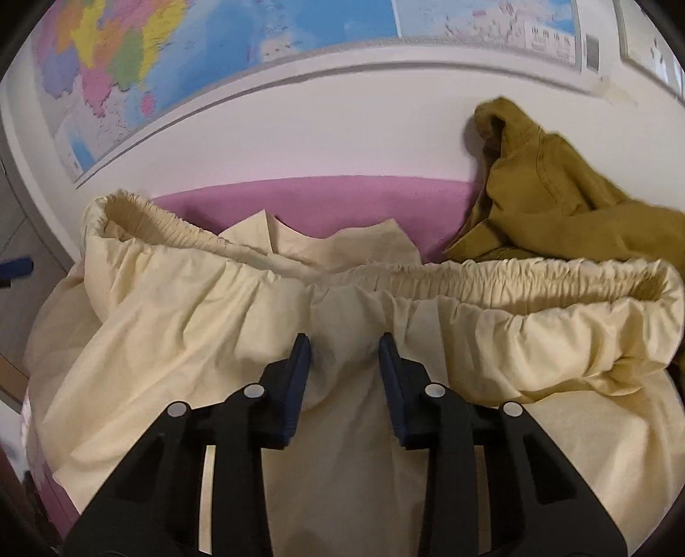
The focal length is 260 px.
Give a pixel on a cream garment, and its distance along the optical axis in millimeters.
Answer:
[180, 326], 118 millimeters

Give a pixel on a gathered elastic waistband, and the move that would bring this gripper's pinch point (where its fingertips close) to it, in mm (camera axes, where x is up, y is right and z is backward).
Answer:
(492, 274), offset (37, 80, 1)

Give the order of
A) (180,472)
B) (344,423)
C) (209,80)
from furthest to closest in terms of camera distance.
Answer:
(209,80) > (344,423) > (180,472)

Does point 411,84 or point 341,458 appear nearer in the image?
point 341,458

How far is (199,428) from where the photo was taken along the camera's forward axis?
0.193 ft

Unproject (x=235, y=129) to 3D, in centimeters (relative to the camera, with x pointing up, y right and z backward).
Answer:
(14.6, -10.8, -21.8)

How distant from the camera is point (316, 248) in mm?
214

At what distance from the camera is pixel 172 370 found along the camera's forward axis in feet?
0.35

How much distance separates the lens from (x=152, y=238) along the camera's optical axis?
17.9 centimetres

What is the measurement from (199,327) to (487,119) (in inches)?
8.54

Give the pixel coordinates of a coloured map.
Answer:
(129,60)

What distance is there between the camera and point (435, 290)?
0.14 m

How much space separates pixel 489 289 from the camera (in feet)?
0.42

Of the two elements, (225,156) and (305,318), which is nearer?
(305,318)

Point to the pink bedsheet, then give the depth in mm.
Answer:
(326, 202), 242 mm

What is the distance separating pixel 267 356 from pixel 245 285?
0.149 feet

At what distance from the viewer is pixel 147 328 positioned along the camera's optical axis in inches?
4.34

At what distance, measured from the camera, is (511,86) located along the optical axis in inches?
4.69

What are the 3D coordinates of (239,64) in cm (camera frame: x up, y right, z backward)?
(18.3, -8.9, -15.9)

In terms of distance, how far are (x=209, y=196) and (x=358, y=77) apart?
215 mm

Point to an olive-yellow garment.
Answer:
[557,197]

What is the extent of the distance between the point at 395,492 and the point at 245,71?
28.5 centimetres
